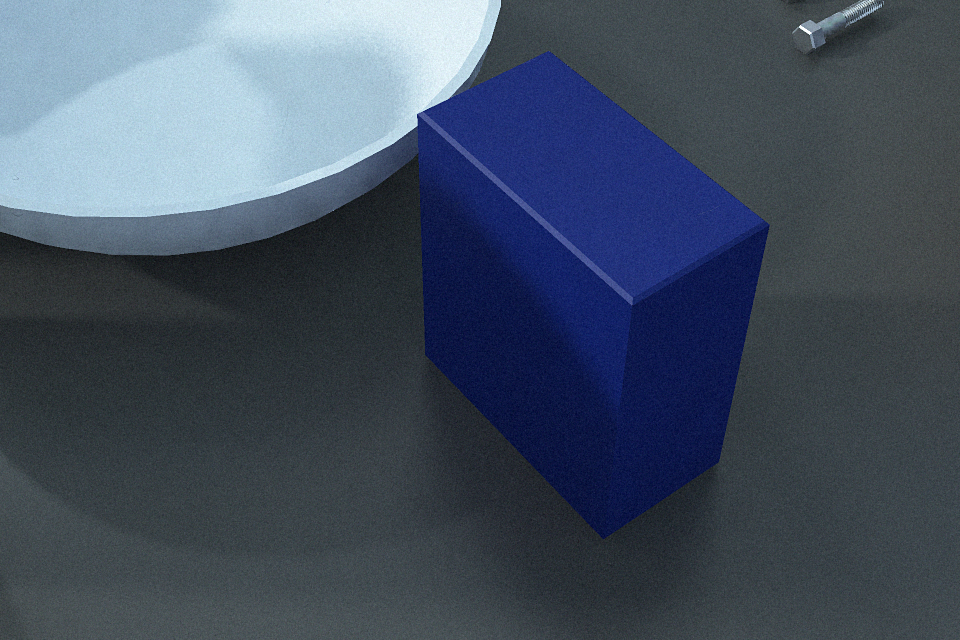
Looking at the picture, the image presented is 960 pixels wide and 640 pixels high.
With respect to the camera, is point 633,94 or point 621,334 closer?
point 621,334

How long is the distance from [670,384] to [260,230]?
10.0 cm

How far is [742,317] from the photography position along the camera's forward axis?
278 mm

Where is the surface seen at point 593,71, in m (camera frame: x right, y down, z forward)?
(0.031, -0.069, 0.405)

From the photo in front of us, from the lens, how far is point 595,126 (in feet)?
0.913

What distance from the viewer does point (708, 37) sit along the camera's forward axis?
0.416 metres

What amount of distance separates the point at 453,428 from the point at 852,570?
8.9cm

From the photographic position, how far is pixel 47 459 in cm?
31.5

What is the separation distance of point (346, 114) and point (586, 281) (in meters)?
0.146

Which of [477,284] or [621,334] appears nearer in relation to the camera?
[621,334]

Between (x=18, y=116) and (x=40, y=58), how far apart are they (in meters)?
0.023

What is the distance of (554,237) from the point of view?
260 millimetres

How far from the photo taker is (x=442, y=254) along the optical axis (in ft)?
0.990

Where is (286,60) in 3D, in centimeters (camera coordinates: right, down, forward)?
(-5.3, -7.1, 40.1)

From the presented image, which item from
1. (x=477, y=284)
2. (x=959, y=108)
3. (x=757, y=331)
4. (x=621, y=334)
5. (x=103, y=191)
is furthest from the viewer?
(x=959, y=108)

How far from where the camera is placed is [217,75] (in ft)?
1.301

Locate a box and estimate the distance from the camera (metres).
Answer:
[583,286], 0.259 metres

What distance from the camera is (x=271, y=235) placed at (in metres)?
0.331
